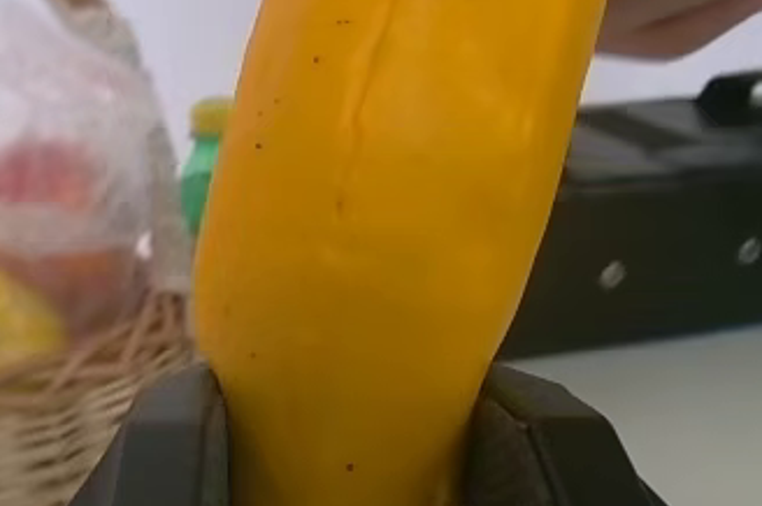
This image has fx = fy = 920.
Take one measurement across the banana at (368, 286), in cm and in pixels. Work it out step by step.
Physical size ~ 3.2 cm
Opposite edges: (198, 243), (511, 323)
Apparent size = sqrt((511 - 198)**2 + (323 - 243)**2) = 323 px
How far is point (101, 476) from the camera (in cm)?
7.3
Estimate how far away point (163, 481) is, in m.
0.07
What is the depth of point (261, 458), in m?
0.09
